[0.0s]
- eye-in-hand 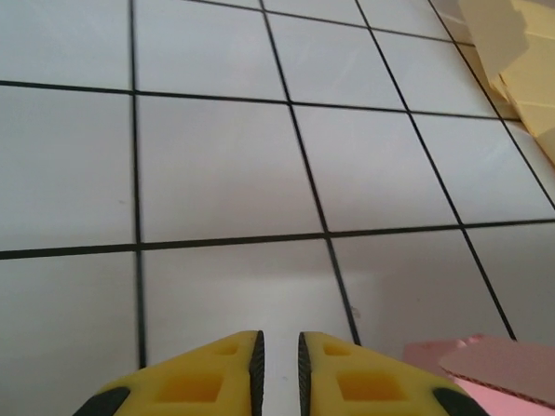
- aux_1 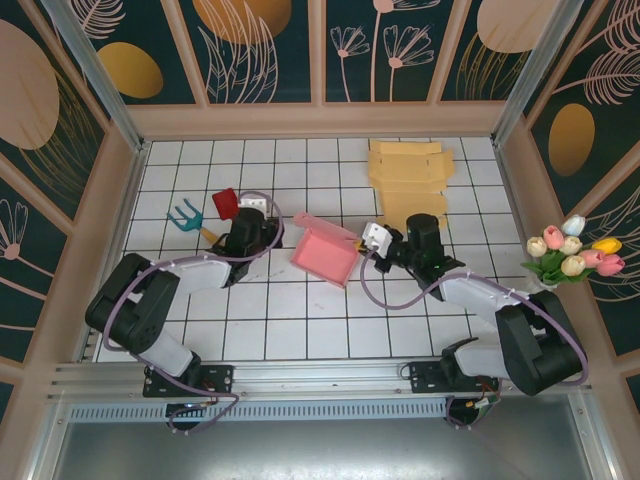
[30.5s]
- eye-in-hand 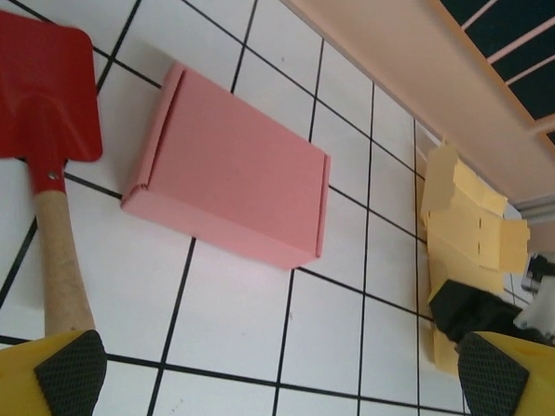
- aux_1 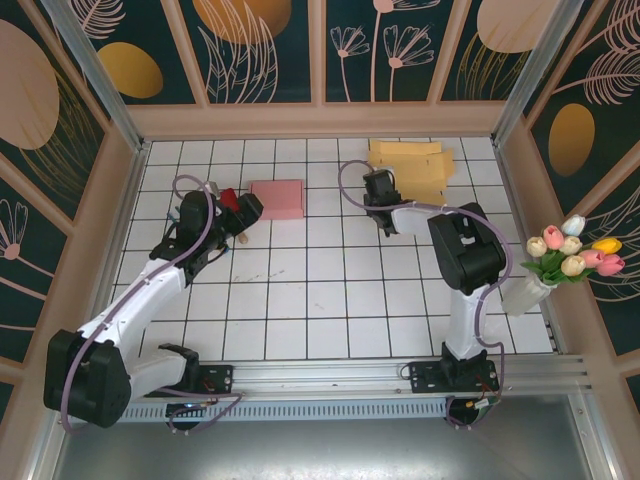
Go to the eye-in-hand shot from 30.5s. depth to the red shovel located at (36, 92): 22 centimeters.
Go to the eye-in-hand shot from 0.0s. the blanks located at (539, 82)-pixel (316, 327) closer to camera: Pixel (316, 327).
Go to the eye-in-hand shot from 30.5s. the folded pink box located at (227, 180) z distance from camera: 26 centimeters.
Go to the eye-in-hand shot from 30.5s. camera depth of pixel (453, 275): 51 centimeters.
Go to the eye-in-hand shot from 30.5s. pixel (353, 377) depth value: 35 centimeters.
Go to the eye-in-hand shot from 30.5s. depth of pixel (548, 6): 43 centimeters.
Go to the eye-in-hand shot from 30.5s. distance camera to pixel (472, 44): 48 centimeters.
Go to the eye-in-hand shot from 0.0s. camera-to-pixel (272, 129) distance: 24 centimeters.
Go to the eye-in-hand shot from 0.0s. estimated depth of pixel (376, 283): 20 centimeters.
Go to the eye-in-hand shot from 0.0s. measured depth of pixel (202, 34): 26 centimeters.
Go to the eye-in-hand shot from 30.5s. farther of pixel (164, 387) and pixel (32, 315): Pixel (164, 387).
